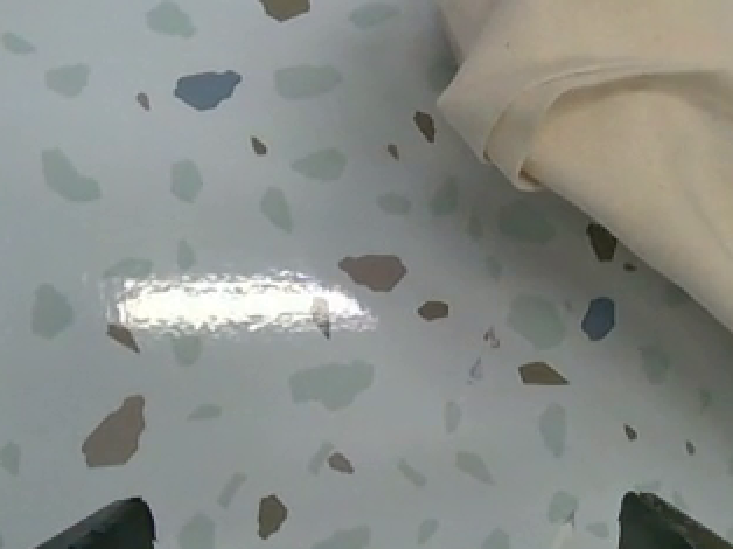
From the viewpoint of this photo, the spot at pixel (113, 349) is 25.7 cm away.
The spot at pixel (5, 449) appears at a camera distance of 24.5 cm.
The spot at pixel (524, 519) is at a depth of 28.5 cm.
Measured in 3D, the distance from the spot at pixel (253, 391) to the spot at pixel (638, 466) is 13.3 cm.
